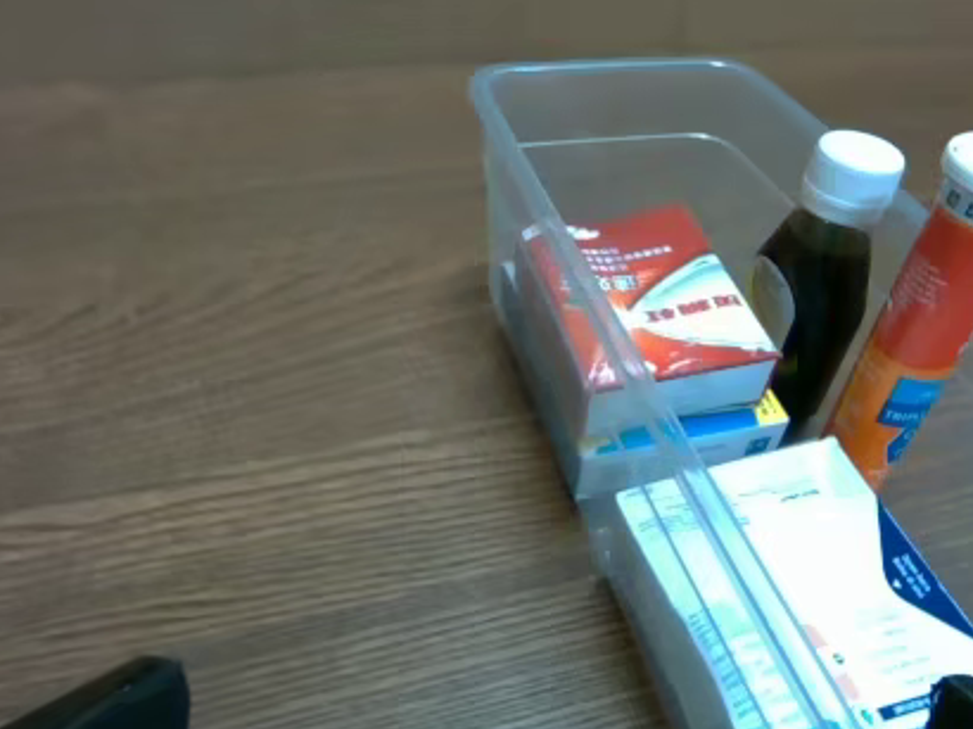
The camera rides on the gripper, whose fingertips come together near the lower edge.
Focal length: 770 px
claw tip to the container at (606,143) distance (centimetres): 29.8
